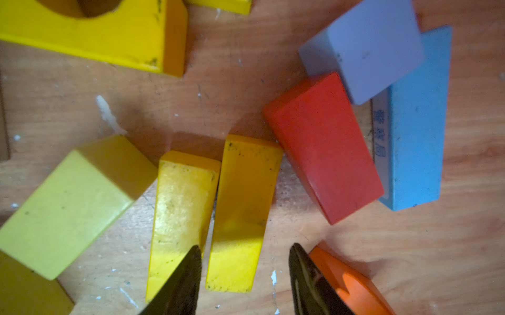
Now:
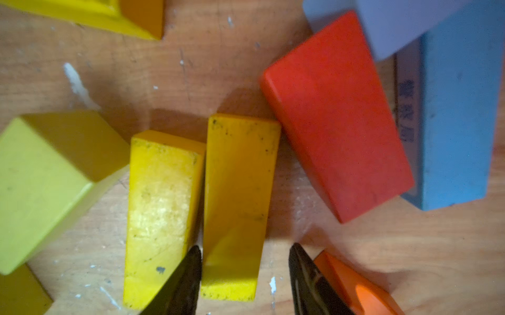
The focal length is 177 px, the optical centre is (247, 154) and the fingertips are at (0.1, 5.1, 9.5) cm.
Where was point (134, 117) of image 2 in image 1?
[157, 139]
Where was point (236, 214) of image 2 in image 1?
[243, 219]
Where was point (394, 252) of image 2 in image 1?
[373, 245]
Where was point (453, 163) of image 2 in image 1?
[414, 174]
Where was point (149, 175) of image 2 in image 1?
[173, 190]
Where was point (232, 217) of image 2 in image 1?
[241, 222]
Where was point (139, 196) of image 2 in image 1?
[164, 207]
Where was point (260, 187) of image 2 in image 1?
[263, 198]
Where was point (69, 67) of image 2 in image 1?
[100, 99]
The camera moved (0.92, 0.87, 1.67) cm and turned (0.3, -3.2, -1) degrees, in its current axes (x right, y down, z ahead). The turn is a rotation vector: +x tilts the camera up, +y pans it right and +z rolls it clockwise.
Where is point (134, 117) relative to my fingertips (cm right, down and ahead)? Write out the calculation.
In image 1: (157, 139)
Lens distortion: small
Corrected for the turn = (157, 139) rotated by (-0.3, 3.2, 1) degrees = (169, 139)
Disparity in x = 169 − 134 = 35 px
Pixels from centre = 169 − 247 = -78 px
Depth = (focal length × move right − pixels from centre × move ahead) ÷ disparity = (177 × 0.92 − (-78) × 1.67) ÷ 35 = (162.84 − (-130.26)) ÷ 35 = 293.1 ÷ 35 = 8.4 cm
Right of the camera ≈ -5.3 cm
Down from the camera ≈ -1.6 cm
From the fingertips = (right, down, depth) − fingertips = (-5.3, -1.6, 8.4) − (0.1, 5.1, 9.5) = (-5.4, -6.7, -1.1) cm
Between the fingers? no
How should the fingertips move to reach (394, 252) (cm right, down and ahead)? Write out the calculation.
In image 1: (373, 245)
Lens distortion: small
Corrected for the turn = (373, 245) rotated by (-0.3, 3.2, 1) degrees = (387, 252)
Disparity in x = 387 − 394 = -7 px, too small to triangulate
Depth by eye ≈ 10.6 cm
Right of the camera ≈ 8.8 cm
Down from the camera ≈ 5.5 cm
From the fingertips = (right, down, depth) − fingertips = (8.8, 5.5, 10.6) − (0.1, 5.1, 9.5) = (8.7, 0.4, 1.1) cm
Between the fingers? no
